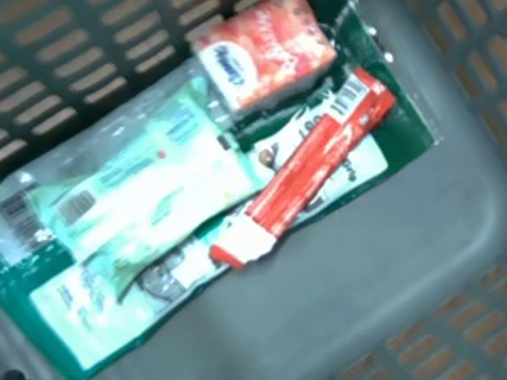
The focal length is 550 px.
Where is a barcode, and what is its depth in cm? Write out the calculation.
Location: (12, 208)
Opposite edges: (10, 198), (35, 249)
Span in the image = sqrt((35 - 10)^2 + (249 - 198)^2) = 57 px
Real span ≈ 3.6 cm
Distance from the camera = focal length * real span / span in the image = 550 * 3.6 / 57 = 34.7 cm
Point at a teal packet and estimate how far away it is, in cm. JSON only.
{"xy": [87, 299], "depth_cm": 34.7}
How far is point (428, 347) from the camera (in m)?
0.329
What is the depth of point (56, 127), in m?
0.326
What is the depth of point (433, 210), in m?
0.382
